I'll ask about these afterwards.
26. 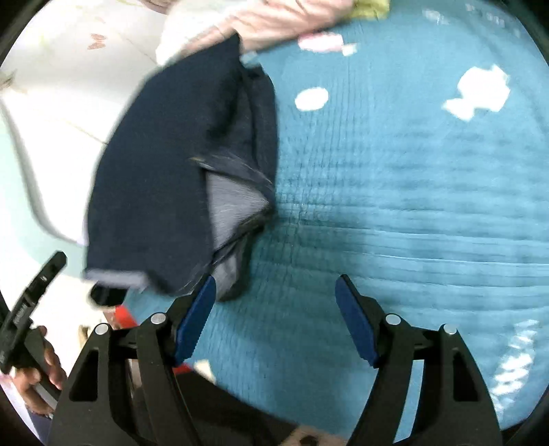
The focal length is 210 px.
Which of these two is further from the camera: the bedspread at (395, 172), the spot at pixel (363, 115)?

The spot at pixel (363, 115).

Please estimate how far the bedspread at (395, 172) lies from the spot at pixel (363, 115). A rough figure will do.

3 in.

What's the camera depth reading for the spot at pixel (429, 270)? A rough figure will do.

5 in.

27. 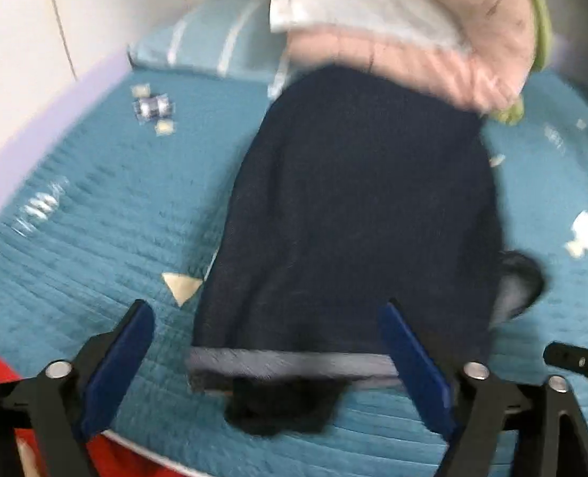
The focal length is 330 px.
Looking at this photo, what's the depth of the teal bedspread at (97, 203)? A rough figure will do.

14 in.

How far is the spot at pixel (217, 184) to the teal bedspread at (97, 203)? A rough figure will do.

6 in.

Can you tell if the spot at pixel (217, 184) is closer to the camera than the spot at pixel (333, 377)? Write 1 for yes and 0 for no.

0

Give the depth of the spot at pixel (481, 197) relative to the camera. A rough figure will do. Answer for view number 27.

10 in.

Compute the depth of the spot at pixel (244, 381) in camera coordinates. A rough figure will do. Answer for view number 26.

6 in.

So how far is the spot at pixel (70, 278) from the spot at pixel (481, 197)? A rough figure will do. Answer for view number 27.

16 in.

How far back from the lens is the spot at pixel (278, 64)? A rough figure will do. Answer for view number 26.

11 in.

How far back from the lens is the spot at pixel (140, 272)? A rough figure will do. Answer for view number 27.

12 in.

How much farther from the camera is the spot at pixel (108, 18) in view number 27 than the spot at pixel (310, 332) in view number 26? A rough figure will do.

10 in.

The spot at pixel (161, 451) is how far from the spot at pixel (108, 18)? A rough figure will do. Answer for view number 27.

25 in.

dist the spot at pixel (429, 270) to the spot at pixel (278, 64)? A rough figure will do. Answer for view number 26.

14 in.

